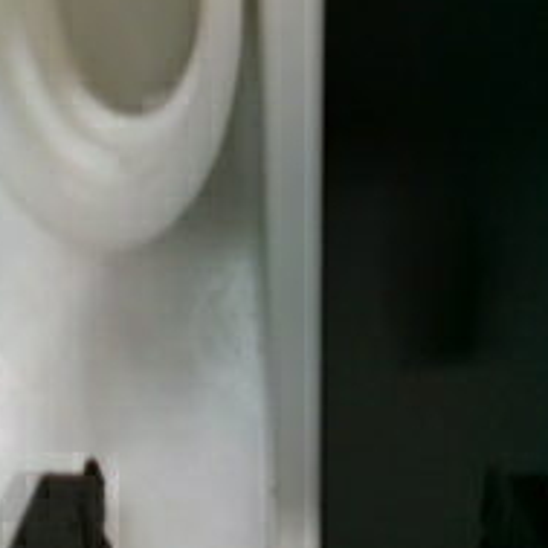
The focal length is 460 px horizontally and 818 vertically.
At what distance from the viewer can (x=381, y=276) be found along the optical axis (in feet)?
0.297

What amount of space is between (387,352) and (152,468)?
0.164ft

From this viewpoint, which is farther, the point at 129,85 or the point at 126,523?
the point at 126,523

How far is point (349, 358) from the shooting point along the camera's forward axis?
3.71 inches

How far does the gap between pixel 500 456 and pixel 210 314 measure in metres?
0.067

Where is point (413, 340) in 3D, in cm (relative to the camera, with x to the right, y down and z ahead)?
(2.8, 0.8, 9.5)

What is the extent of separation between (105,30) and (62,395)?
0.134 feet

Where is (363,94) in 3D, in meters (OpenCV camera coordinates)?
(0.016, -0.018, 0.082)

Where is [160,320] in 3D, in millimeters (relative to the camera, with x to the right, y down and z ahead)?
(-21, 5, 86)

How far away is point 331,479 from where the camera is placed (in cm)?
10.1

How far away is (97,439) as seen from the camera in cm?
9.1

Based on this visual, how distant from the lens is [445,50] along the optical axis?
0.266 ft

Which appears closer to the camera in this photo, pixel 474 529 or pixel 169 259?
pixel 169 259

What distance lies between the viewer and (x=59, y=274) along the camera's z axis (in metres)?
0.082

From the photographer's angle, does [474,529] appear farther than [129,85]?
Yes

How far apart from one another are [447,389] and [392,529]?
0.89 inches

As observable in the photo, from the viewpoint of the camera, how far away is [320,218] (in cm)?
8.2

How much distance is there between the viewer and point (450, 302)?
0.306 feet

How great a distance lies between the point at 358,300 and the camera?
0.091 m

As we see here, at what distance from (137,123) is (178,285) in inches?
0.80
